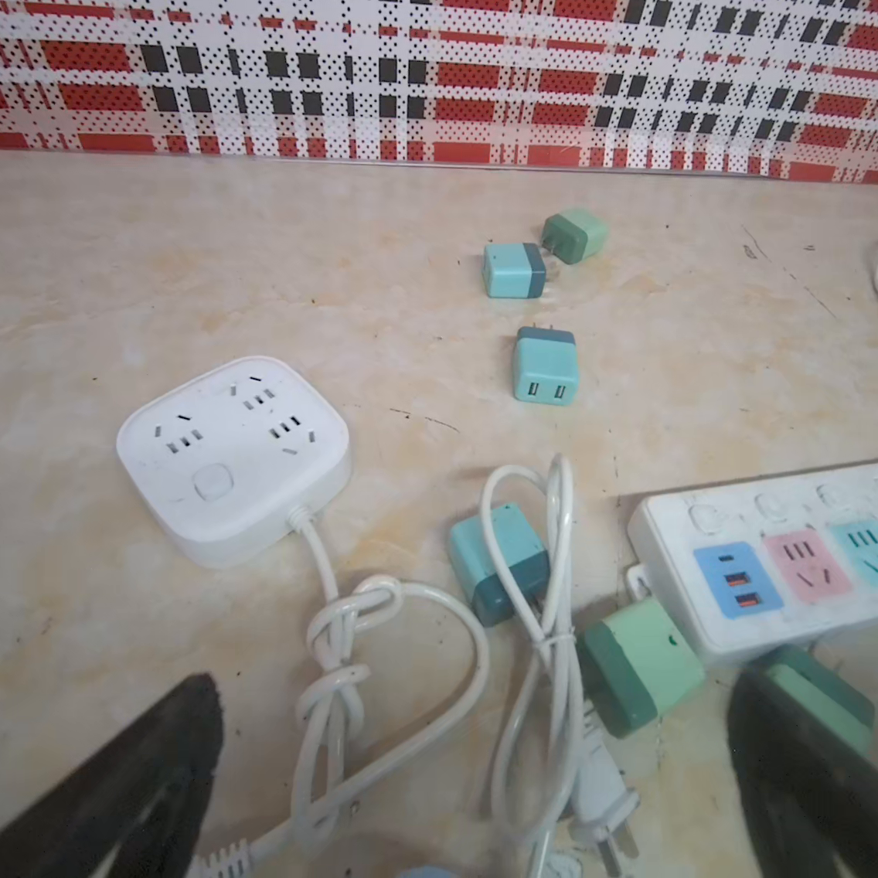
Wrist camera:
> Select the object that is smaller in real life: the white socket block at (233, 450) or the teal cube-shaped charger plug at (547, 373).
teal cube-shaped charger plug
> To get to the teal cube-shaped charger plug at (547, 373), must the power strip at (779, 560) move right or left in the picture?
left
> If the teal cube-shaped charger plug at (547, 373) stays put, which way does the white socket block at (233, 450) go to reach it, right or left?
right
